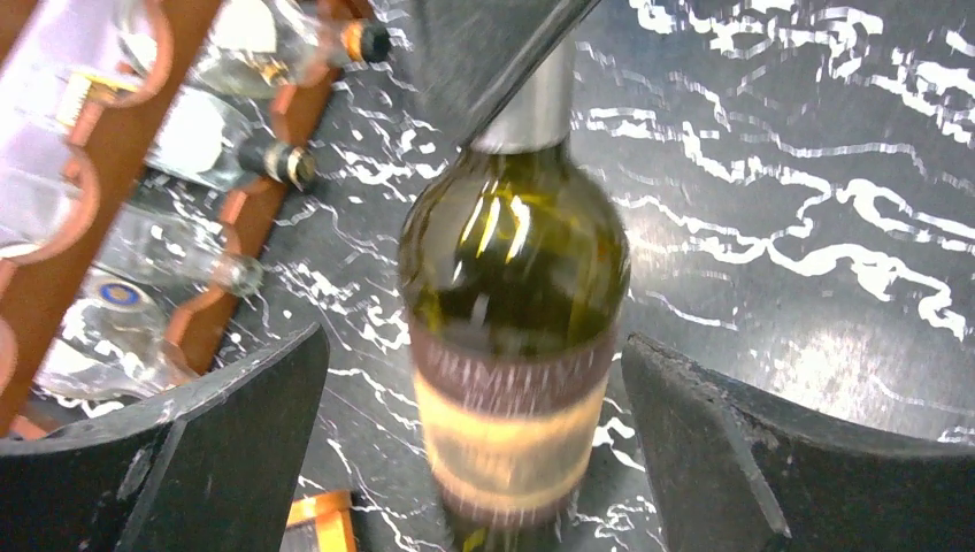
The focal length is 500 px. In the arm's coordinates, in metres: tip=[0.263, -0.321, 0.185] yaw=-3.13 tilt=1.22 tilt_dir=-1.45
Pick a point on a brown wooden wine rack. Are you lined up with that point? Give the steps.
Brown wooden wine rack: at (113, 132)
Spot straight below the gripper: (470, 339)
Offset right in the image ≈ -0.221 m
Offset up in the image ≈ 0.137 m
Image right, in the arm's axes = (cos(yaw), sin(yaw)) = (cos(-3.13), sin(-3.13)) = (-1.000, -0.012)
Image up, in the arm's axes = (-sin(yaw), cos(yaw)) = (0.012, -1.000)
Move = offset right × image right + offset up × image up = -0.221 × (-1.000, -0.012) + 0.137 × (0.012, -1.000) = (0.223, -0.134) m
New position = tip + move = (0.263, -0.321) + (0.223, -0.134) = (0.486, -0.455) m
Distance to move = √(0.223² + (-0.134)²) = 0.260 m
Lined up (within 0.02 m)? 0.260 ≥ 0.02, so no
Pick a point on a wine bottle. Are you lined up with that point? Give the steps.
Wine bottle: at (513, 242)
Spot straight below the gripper: (470, 339)
Offset right in the image ≈ 0.019 m
Offset up in the image ≈ 0.020 m
Image right, in the arm's axes = (cos(yaw), sin(yaw)) = (cos(-3.13), sin(-3.13)) = (-1.000, -0.012)
Image up, in the arm's axes = (-sin(yaw), cos(yaw)) = (0.012, -1.000)
Move = offset right × image right + offset up × image up = 0.019 × (-1.000, -0.012) + 0.020 × (0.012, -1.000) = (-0.019, -0.020) m
New position = tip + move = (0.263, -0.321) + (-0.019, -0.020) = (0.244, -0.341) m
Distance to move = √((-0.019)² + (-0.020)²) = 0.028 m
Lined up (within 0.02 m)? 0.028 ≥ 0.02, so no
